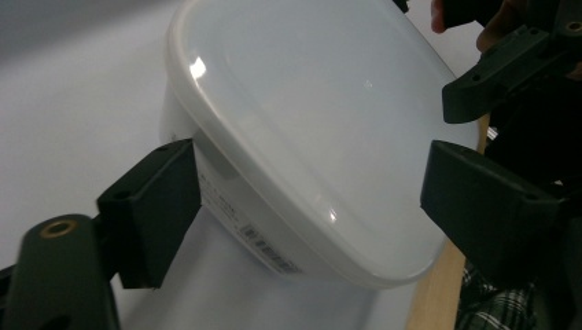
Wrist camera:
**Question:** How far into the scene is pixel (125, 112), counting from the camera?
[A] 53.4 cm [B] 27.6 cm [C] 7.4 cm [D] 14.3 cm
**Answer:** D

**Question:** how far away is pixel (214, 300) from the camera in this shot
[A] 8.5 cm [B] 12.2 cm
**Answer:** B

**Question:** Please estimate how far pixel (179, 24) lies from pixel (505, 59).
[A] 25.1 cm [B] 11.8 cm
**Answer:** B

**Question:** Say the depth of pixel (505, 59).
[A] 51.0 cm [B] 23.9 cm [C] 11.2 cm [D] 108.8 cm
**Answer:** C

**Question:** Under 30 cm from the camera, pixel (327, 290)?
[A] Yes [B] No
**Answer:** A

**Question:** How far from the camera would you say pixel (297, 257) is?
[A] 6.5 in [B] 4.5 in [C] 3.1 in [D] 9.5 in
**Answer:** B

